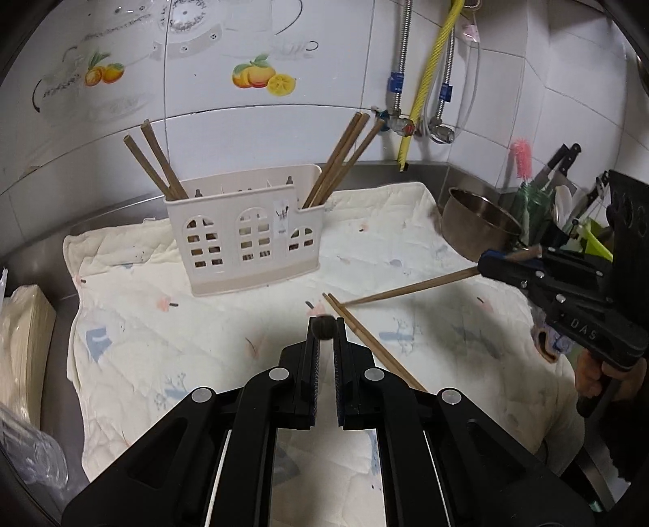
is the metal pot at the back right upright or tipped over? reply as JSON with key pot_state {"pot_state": "tipped over"}
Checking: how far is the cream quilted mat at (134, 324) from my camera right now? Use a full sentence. Seen from the camera, the cream quilted mat at (134, 324) lies at a depth of 9.6in.
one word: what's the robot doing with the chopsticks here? Sorting
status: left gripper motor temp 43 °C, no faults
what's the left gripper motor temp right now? 43 °C
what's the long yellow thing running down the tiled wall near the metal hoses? It looks like a yellow hose or pipe.
